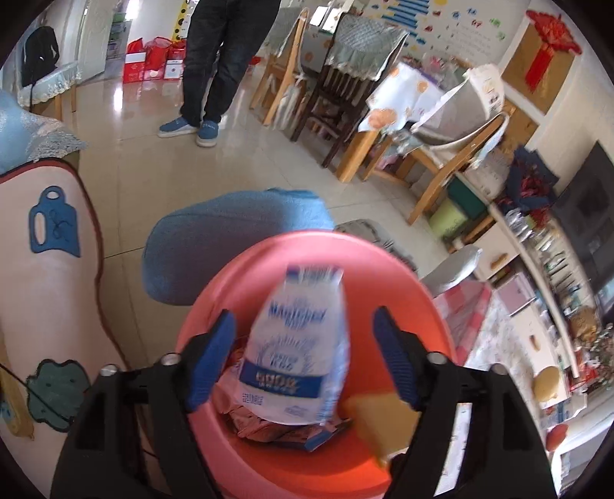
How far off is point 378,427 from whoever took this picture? Approximately 17.4 cm.
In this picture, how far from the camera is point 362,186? 139.3 cm from the camera.
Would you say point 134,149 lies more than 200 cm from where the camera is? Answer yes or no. No
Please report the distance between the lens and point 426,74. I'd estimate 83.1 cm.
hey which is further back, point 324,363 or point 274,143 Point 274,143, it's more distant.
